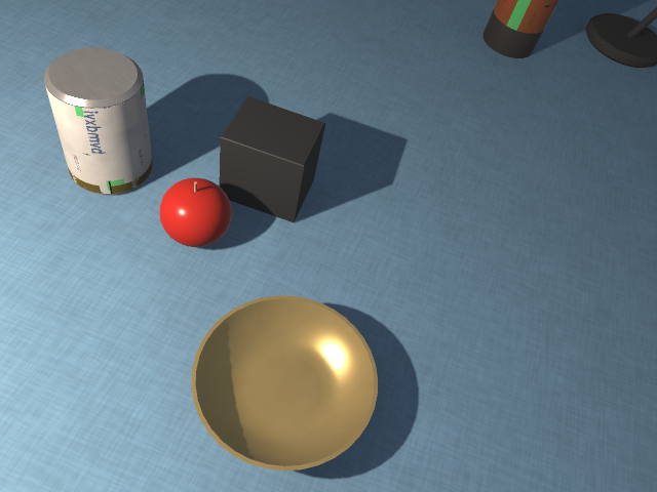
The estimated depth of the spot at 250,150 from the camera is 49.7 cm.
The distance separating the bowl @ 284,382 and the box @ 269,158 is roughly 18.9 cm.
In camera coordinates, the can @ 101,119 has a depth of 46.5 cm.
